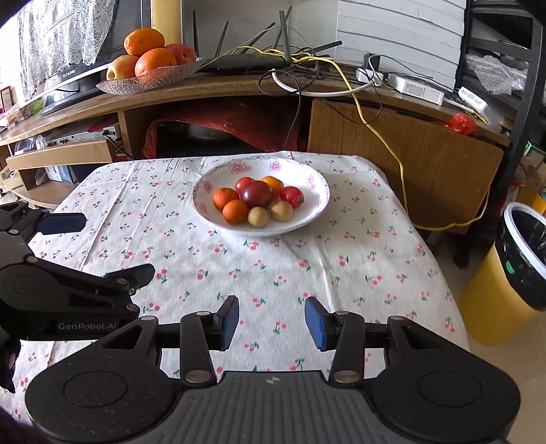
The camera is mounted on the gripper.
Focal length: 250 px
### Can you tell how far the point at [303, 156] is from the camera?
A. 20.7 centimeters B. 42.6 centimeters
B

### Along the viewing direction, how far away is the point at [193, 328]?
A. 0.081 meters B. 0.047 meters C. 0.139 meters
A

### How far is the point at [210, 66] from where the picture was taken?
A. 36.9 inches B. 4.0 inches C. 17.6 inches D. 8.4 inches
C

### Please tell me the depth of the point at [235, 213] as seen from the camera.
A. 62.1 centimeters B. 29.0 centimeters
B

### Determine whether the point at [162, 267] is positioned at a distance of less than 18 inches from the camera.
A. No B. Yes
B

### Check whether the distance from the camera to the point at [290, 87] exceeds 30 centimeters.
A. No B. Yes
B

